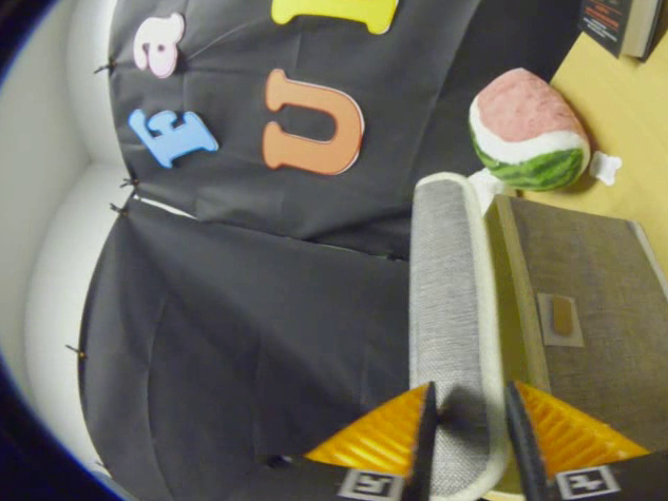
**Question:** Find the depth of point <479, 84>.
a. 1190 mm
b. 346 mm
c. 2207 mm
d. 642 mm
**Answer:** d.

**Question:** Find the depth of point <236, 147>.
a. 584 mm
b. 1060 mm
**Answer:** b.

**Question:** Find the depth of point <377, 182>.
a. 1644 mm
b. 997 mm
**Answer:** b.

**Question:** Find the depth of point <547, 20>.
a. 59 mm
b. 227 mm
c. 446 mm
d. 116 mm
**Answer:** c.

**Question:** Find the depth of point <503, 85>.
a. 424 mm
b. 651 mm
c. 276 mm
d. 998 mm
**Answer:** a.

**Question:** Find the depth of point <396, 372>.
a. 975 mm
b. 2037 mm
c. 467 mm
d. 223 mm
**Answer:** a.

